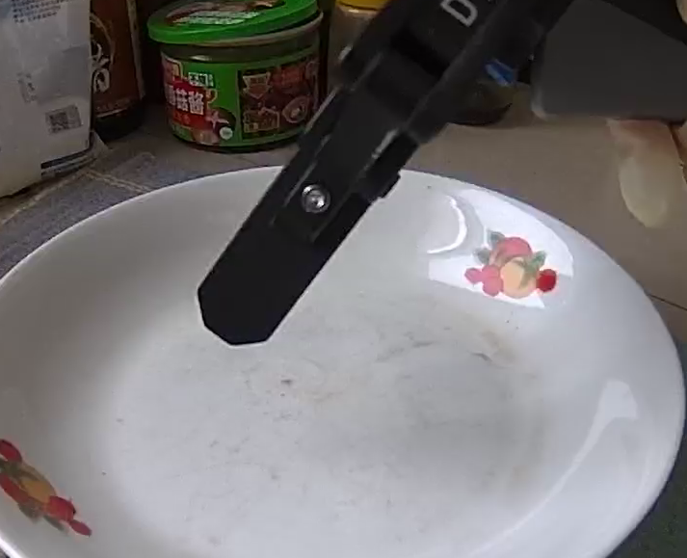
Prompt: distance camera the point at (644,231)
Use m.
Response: 0.369 metres

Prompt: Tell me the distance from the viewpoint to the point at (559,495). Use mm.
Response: 139 millimetres

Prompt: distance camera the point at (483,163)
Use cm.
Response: 42.2 centimetres

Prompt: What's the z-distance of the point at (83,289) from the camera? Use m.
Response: 0.184 metres

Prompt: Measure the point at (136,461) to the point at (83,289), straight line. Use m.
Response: 0.054 metres

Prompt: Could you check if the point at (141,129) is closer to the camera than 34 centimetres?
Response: no

